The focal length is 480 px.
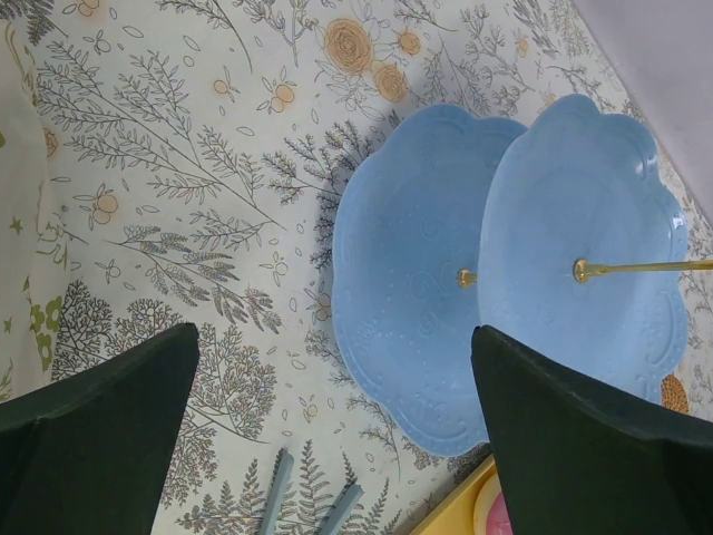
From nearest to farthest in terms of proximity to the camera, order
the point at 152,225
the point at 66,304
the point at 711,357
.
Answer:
the point at 66,304, the point at 152,225, the point at 711,357

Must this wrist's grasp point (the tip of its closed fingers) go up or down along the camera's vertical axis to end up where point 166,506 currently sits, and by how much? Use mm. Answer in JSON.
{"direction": "down", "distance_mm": 113}

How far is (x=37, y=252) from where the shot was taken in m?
0.209

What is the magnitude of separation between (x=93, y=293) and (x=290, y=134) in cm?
15.3

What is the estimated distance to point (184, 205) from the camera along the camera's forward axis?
274mm

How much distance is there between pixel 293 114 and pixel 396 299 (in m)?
0.144

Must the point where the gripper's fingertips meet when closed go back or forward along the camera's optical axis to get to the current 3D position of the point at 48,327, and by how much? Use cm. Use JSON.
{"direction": "forward", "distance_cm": 6.8}

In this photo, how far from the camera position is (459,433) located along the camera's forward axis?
1.166 feet

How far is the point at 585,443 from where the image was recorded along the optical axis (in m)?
0.082

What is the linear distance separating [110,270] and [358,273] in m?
0.150

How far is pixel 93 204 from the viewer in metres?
0.249

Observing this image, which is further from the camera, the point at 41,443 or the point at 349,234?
the point at 349,234

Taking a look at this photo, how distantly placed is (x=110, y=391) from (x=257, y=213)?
0.703ft

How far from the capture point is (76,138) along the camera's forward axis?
0.246m

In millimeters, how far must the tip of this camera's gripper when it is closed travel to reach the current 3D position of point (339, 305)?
160

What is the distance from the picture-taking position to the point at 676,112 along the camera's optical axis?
54.1 centimetres

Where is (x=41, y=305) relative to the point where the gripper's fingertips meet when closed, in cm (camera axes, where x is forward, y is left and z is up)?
(6.4, 13.8, 0.3)

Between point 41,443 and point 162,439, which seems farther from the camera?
point 162,439

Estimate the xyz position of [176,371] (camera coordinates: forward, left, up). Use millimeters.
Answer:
(129, 49, -28)

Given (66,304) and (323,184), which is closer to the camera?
(66,304)

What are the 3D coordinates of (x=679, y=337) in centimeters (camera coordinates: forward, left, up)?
(33.0, -22.0, -4.8)

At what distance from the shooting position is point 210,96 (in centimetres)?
28.5

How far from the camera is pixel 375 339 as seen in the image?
33.1 centimetres

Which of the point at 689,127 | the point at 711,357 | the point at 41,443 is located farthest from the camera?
the point at 711,357

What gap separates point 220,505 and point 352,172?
22.9cm

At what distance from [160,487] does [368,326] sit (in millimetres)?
218

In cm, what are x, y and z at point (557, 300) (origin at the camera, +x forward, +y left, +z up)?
(28.3, -11.8, -1.9)
